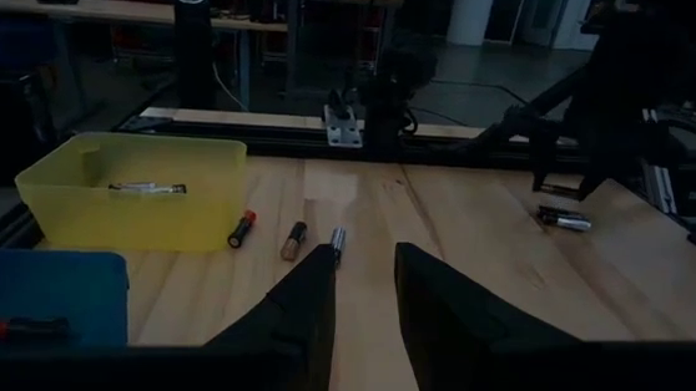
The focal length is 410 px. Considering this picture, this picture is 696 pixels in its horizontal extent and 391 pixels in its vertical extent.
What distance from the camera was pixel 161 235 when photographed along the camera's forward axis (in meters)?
0.365

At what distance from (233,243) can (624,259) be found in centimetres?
41.1

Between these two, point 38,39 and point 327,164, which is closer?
point 327,164

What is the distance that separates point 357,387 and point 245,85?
2.829 metres

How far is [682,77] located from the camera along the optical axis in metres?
0.400

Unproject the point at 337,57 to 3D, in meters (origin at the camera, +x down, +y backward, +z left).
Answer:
(-1.088, -3.177, 0.087)

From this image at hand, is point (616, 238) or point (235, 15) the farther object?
point (235, 15)

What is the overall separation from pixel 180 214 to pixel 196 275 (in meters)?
0.057

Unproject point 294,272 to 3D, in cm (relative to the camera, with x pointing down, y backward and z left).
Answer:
(1.7, -8.7, 1.2)

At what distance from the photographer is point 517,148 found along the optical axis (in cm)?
64.9

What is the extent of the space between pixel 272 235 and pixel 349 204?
0.112m

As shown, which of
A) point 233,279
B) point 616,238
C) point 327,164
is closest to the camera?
point 233,279

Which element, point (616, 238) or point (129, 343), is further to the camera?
point (616, 238)

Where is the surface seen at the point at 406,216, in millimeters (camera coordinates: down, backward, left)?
(24, -475, -67)

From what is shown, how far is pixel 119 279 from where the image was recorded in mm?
260

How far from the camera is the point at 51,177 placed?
37.3cm

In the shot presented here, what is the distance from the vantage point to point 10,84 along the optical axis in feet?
5.884

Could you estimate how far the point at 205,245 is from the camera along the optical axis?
0.377 metres

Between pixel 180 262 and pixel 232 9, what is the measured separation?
2.878 m

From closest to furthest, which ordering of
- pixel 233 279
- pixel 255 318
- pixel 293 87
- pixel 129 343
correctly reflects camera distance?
pixel 255 318, pixel 129 343, pixel 233 279, pixel 293 87

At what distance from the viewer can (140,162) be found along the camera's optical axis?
45.6 cm

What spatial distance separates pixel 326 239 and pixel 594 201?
0.389 m

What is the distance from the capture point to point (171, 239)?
369 millimetres
